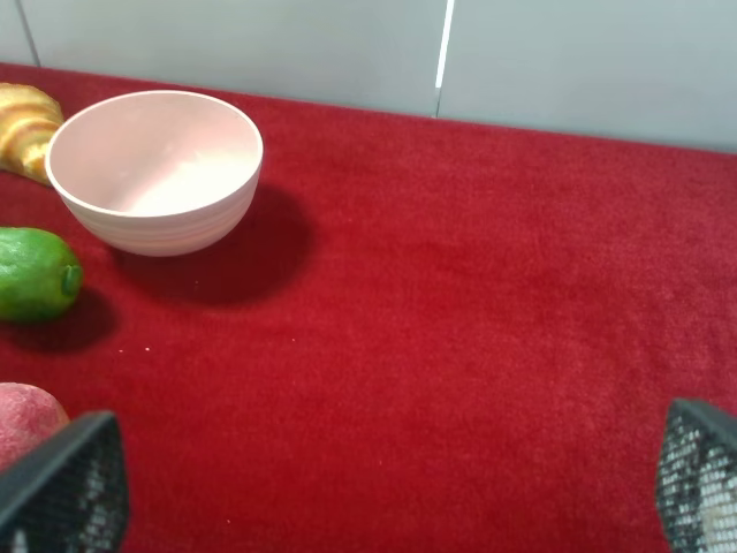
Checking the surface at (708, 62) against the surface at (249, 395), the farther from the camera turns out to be the surface at (708, 62).
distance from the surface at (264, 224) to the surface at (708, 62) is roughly 42.4 centimetres
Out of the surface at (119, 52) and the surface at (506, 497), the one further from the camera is the surface at (119, 52).
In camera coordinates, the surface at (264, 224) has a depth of 55.2 centimetres.
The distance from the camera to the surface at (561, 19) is 62.1 centimetres.
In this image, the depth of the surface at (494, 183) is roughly 60.4 centimetres.
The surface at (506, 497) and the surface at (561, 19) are 42.3 centimetres apart.
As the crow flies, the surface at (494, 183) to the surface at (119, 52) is 39.1 centimetres.
